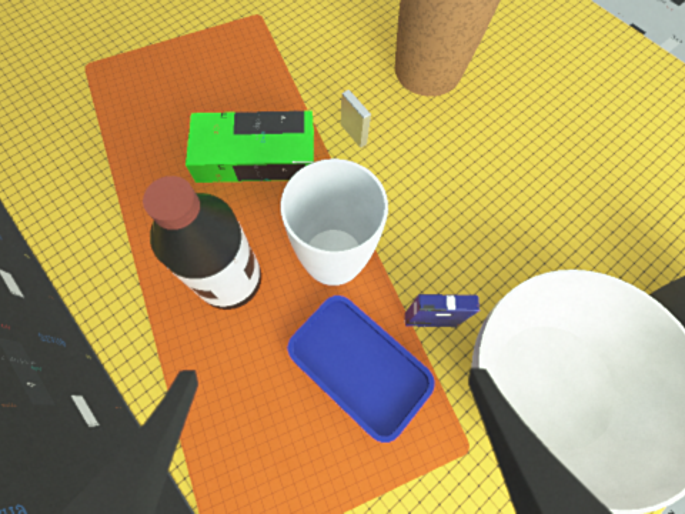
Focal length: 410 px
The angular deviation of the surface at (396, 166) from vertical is 90 deg.
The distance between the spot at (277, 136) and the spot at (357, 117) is 8.3 cm.
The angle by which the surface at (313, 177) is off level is 89 deg.
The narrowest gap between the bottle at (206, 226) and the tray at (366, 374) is 5.5 cm.
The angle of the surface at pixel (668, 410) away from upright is 28 deg.
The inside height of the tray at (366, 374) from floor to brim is 0.8 cm.
